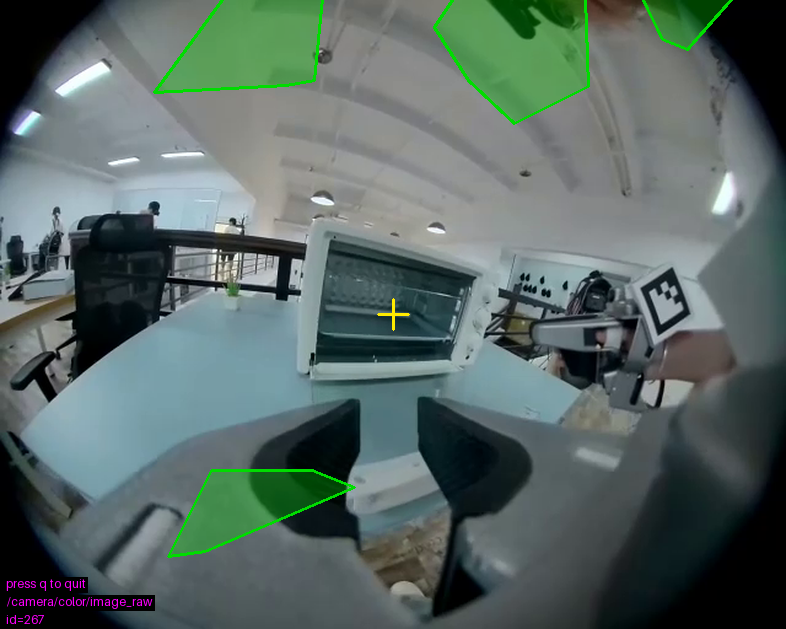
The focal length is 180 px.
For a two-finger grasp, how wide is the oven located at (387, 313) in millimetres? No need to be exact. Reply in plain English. Looks like 246 millimeters.
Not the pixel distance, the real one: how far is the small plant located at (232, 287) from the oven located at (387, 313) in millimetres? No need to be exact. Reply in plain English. Just about 518 millimeters.
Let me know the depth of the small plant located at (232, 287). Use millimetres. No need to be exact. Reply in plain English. I'd estimate 494 millimeters.
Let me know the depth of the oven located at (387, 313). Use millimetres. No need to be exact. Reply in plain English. Around 572 millimeters.
